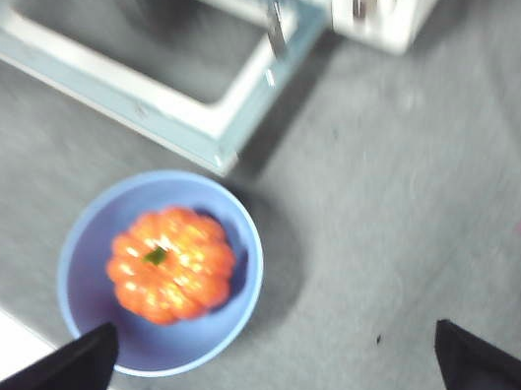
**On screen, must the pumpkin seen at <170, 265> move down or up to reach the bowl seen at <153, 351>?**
down

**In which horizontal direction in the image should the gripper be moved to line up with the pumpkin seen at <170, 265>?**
left

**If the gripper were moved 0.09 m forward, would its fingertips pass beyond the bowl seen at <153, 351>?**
nope

